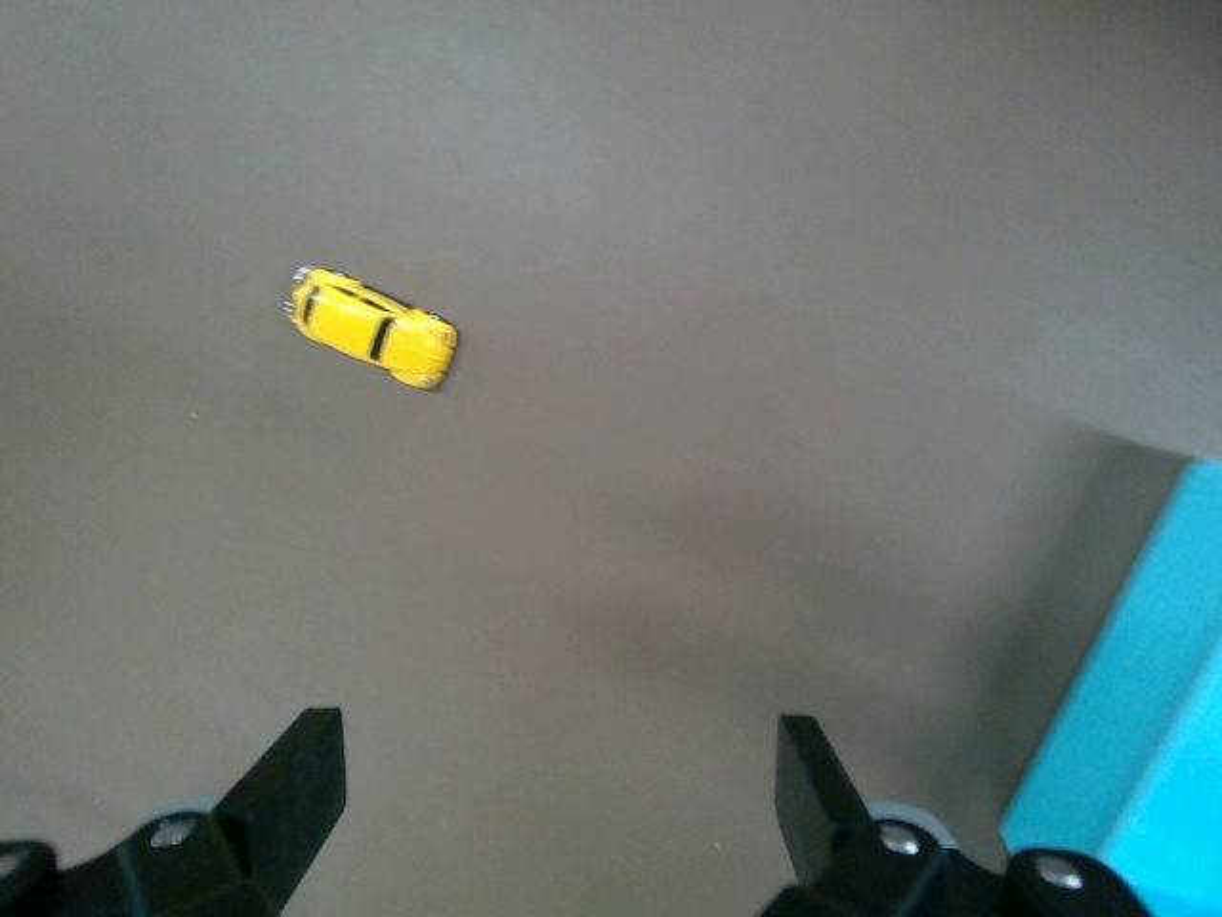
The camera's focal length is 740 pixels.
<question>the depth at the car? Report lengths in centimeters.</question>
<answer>45.6 centimeters</answer>
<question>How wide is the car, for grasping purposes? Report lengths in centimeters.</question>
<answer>4.6 centimeters</answer>
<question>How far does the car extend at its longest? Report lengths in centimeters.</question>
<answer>10.6 centimeters</answer>
